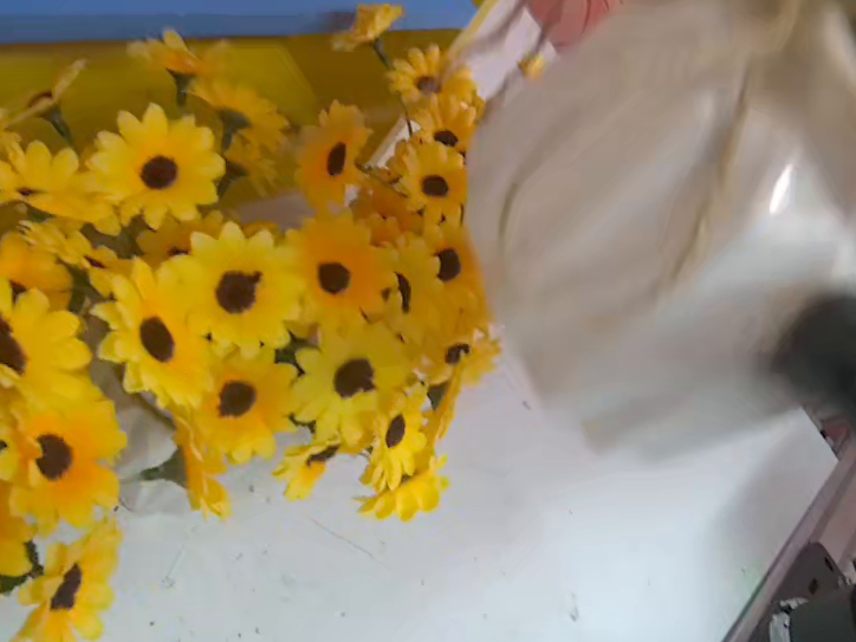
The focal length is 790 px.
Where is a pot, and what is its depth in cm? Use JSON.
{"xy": [682, 211], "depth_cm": 14.0}
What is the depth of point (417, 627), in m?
0.385
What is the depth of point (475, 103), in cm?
35.6
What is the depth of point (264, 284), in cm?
23.9
